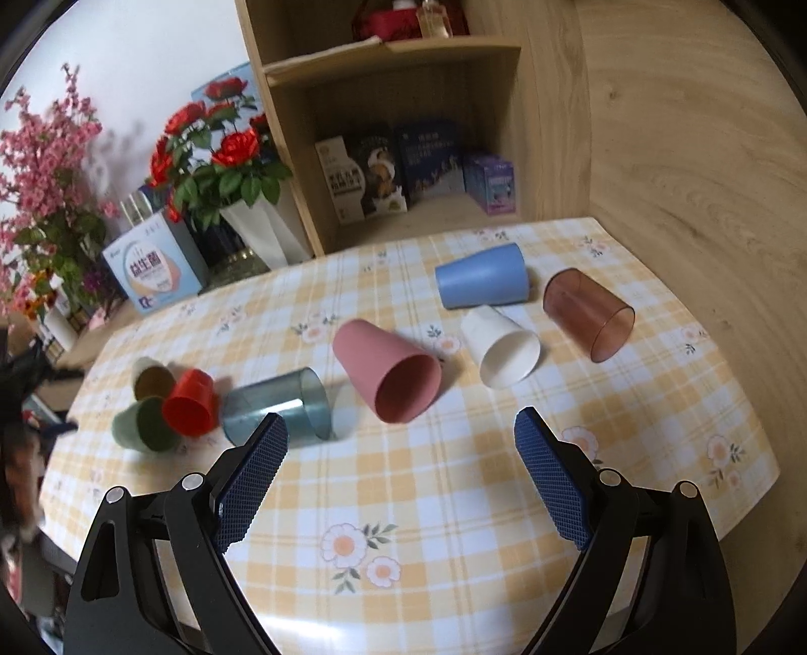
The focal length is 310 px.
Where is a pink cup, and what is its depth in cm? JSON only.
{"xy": [391, 387], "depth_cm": 30.6}
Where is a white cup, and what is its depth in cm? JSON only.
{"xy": [505, 351], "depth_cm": 29.1}
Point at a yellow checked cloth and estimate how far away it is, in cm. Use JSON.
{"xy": [416, 537], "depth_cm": 20.4}
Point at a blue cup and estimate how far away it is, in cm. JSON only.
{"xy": [492, 276], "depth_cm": 34.0}
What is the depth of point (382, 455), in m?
0.264
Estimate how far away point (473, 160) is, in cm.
60.6
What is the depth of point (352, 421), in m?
0.296
